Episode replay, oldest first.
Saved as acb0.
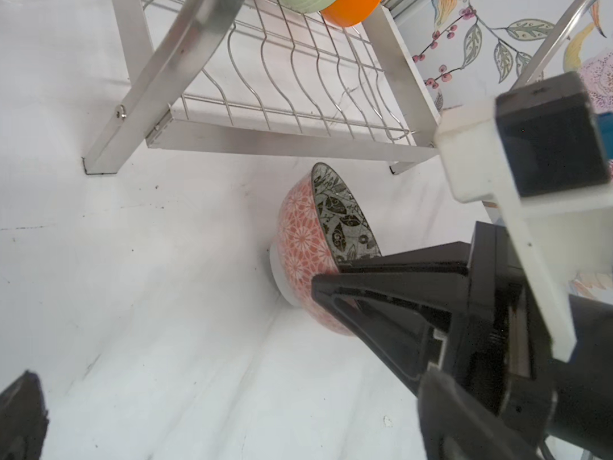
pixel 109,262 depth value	204 mm
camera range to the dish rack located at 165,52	143 mm
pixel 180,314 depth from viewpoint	230 mm
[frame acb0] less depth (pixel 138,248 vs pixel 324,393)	pixel 138,248
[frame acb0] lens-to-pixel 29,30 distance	203 mm
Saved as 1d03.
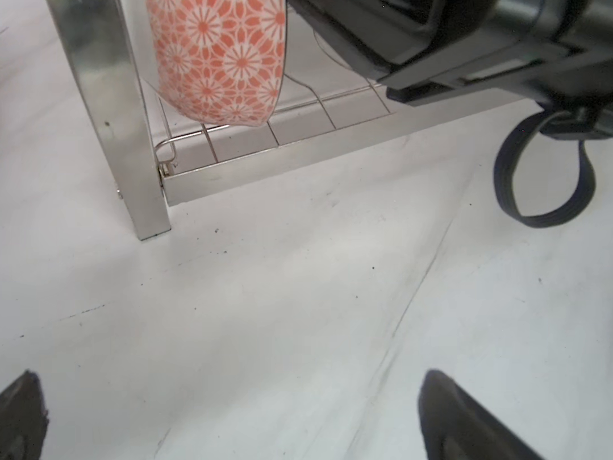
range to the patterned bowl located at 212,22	116 mm
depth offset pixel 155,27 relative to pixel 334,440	-96 mm
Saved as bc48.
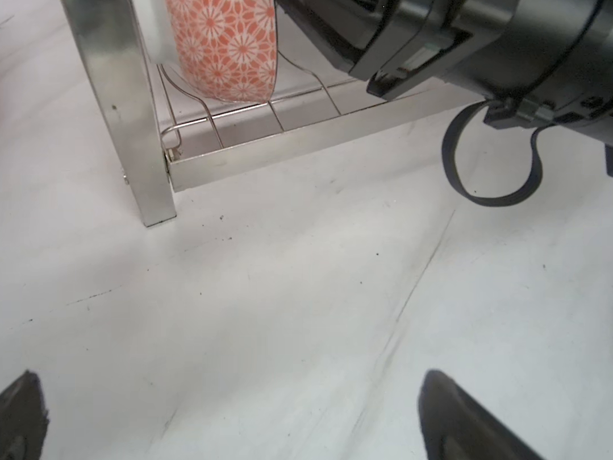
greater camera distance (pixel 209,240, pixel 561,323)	pixel 561,323
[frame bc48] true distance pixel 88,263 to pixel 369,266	169 mm
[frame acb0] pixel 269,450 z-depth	251 mm
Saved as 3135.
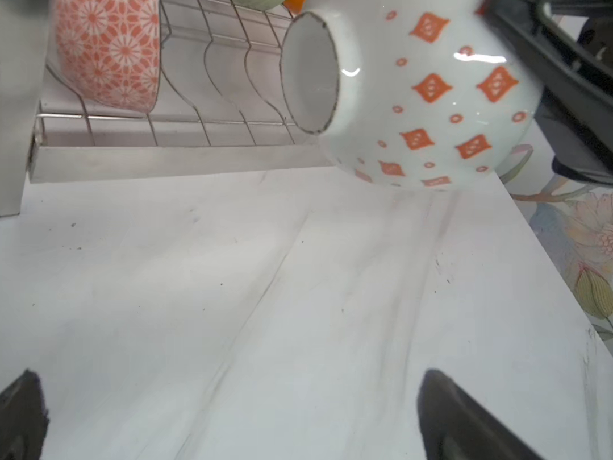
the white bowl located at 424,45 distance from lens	135 mm
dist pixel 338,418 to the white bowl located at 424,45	225 mm
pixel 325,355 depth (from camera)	289 mm
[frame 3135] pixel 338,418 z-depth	277 mm
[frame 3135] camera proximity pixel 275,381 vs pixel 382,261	pixel 275,381
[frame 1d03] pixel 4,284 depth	194 mm
